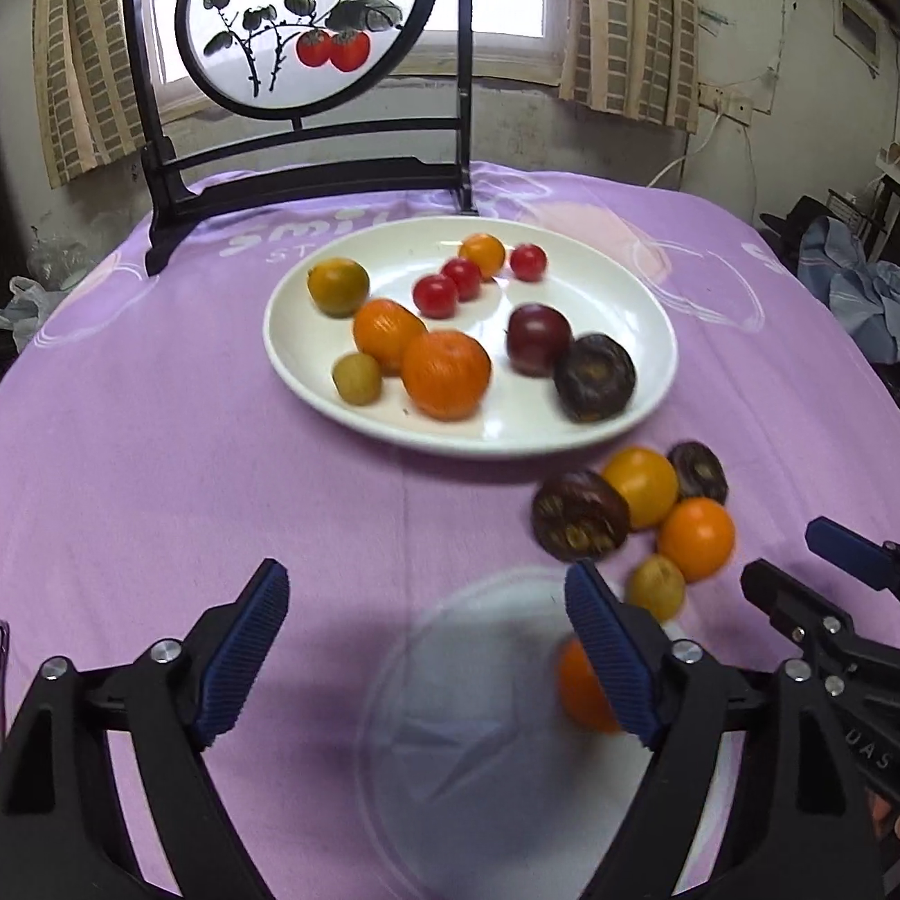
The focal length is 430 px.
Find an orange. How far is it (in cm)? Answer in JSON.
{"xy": [445, 370], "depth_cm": 19.5}
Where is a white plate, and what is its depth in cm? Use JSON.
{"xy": [518, 420], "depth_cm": 21.7}
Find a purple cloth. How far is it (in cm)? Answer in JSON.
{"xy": [141, 457], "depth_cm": 21.2}
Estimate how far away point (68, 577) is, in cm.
16.4
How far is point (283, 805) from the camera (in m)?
0.115
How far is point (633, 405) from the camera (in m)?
0.199
